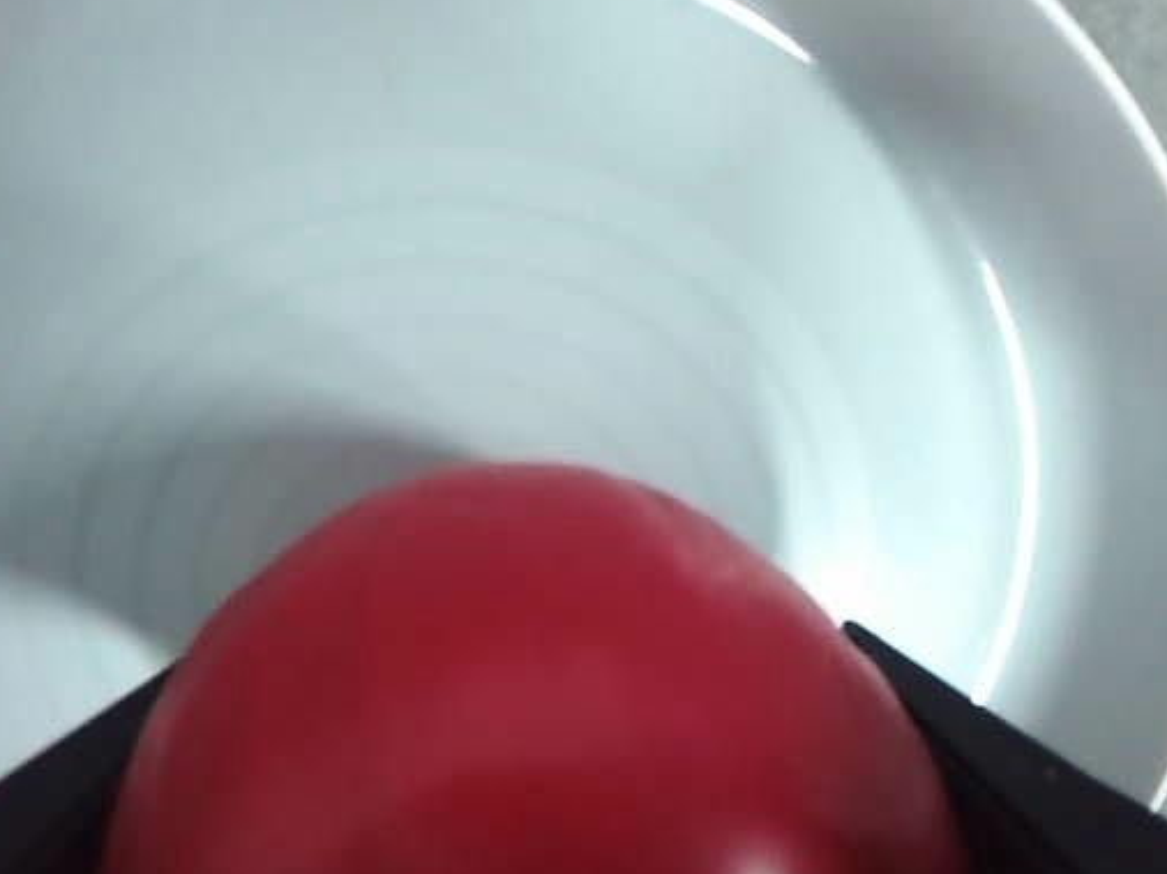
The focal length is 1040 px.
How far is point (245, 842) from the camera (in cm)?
6.8
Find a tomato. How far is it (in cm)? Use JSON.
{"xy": [517, 716], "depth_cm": 6.9}
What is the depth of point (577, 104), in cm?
11.4
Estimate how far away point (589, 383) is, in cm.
12.6
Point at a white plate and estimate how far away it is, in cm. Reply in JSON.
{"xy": [241, 192], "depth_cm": 11.4}
